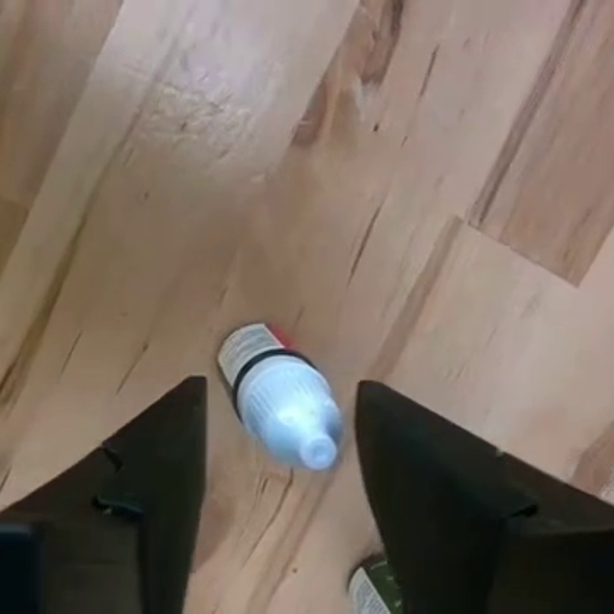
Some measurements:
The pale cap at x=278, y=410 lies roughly 1.5 cm from the fingertips.
